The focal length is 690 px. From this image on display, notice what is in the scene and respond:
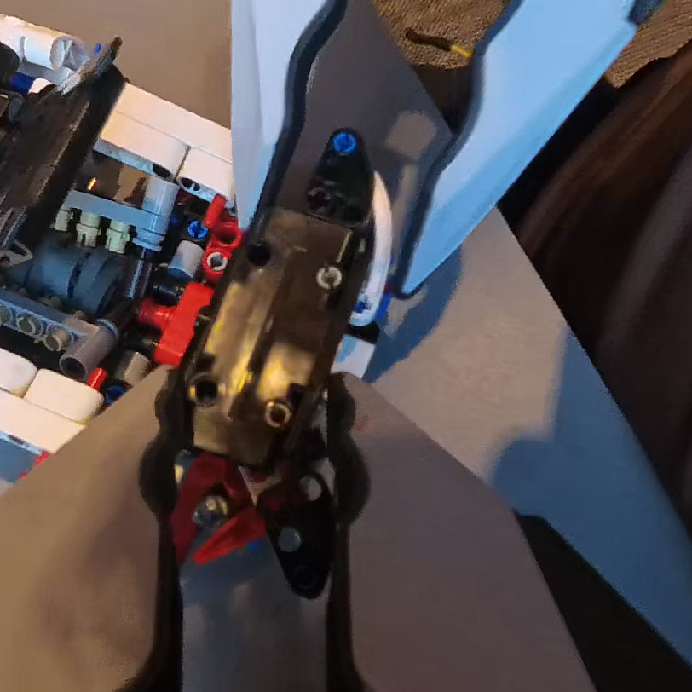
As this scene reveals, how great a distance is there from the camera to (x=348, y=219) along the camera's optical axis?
0.164m

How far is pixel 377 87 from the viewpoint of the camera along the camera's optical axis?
0.237m

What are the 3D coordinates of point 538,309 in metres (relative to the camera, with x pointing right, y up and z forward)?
(0.054, 0.008, 0.212)

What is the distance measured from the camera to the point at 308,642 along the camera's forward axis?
16.6 centimetres

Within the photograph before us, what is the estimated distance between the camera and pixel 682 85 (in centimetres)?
23.2

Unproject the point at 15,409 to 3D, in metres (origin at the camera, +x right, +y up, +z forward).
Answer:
(-0.069, -0.014, 0.134)

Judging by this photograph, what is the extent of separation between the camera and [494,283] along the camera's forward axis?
21.4 cm

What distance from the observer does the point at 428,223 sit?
0.505ft

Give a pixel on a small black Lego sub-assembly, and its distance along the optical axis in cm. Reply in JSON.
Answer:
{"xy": [273, 324], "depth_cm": 15.0}

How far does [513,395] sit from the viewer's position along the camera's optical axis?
201 millimetres

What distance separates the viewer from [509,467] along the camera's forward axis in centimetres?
19.2
